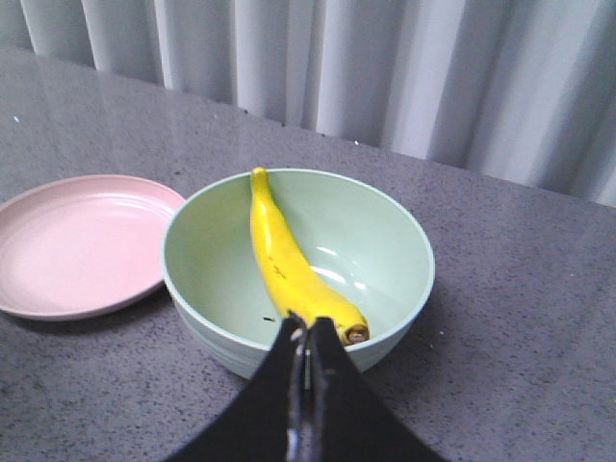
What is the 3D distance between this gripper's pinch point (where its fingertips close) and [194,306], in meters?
0.250

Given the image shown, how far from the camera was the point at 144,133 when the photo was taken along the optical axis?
65.7 centimetres

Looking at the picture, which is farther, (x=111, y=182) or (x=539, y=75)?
(x=539, y=75)

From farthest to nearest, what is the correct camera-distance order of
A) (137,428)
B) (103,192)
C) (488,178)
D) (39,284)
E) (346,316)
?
(488,178)
(103,192)
(39,284)
(137,428)
(346,316)

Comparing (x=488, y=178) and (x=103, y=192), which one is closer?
(x=103, y=192)

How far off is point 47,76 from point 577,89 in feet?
2.581

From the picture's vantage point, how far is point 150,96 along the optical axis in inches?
29.63

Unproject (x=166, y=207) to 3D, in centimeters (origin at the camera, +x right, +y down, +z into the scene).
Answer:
(-15.1, -1.4, 49.1)

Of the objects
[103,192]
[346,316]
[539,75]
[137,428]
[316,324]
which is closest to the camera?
[316,324]

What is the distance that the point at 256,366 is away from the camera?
281 mm

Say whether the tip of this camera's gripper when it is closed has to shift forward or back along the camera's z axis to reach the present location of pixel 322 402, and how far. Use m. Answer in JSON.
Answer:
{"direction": "back", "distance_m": 0.039}

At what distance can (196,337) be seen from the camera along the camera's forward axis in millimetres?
307

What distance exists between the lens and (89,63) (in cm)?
86.0

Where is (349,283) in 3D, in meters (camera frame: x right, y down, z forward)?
(0.034, 0.055, 0.418)

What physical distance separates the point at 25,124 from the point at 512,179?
0.664 metres

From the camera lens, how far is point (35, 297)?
398 millimetres

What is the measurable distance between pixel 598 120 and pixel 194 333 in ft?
1.711

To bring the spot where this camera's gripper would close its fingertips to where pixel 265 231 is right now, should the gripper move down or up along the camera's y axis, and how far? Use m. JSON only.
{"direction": "up", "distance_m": 0.023}

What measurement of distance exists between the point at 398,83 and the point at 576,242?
290mm

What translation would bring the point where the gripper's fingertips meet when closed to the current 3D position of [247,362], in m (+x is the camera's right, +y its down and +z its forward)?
(-0.039, 0.052, 0.163)

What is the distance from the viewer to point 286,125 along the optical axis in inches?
27.65

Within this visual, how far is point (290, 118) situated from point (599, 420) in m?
0.544

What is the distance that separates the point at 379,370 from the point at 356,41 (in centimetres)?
41.6

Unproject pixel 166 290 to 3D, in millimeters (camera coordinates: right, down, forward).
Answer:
(-130, 62, 423)

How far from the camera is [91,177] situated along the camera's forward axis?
20.12 inches

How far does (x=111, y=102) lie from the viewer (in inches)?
28.54
